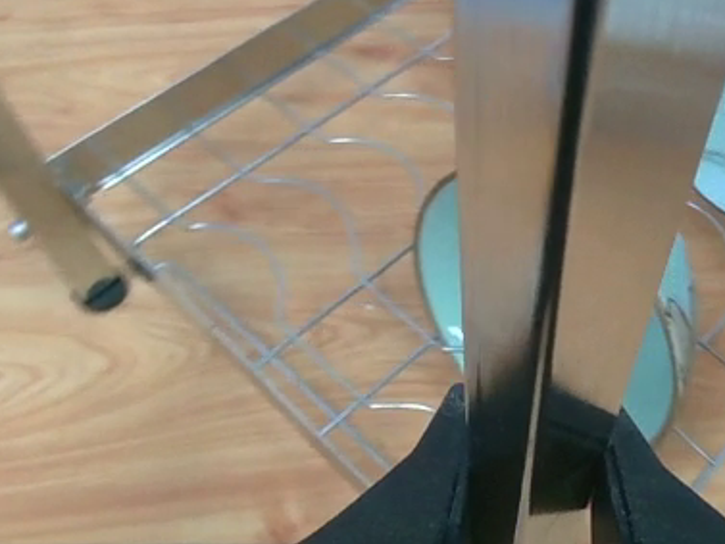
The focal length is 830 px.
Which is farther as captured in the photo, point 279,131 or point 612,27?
point 279,131

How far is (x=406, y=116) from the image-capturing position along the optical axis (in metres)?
0.473

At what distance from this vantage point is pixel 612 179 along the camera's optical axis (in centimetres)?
7.3

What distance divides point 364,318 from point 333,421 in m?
0.058

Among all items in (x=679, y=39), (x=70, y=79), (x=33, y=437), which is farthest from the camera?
(x=70, y=79)

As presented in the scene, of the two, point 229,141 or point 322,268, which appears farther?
point 229,141

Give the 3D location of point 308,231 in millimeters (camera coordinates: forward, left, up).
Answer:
(438, 25, 20)

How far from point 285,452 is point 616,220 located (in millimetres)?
315

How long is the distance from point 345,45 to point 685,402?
28.8 cm

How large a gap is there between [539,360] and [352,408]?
291mm

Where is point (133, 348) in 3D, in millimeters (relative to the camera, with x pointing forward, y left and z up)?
(412, 102, -36)

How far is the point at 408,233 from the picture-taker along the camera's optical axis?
1.412 ft

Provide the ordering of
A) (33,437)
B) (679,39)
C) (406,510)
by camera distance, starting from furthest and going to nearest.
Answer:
1. (33,437)
2. (406,510)
3. (679,39)

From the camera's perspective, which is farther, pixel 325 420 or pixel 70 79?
pixel 70 79

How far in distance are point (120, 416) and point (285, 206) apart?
0.130 metres

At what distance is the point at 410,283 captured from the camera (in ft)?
1.358

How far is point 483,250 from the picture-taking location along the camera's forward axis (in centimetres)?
8.3

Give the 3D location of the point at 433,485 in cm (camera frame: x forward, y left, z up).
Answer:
(9.9, -0.9, -2.6)

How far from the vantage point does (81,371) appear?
40.9 centimetres

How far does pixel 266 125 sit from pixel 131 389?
0.162 m

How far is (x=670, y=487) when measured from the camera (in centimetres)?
9.3

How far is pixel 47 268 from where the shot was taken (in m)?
0.442

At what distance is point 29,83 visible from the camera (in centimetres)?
51.2
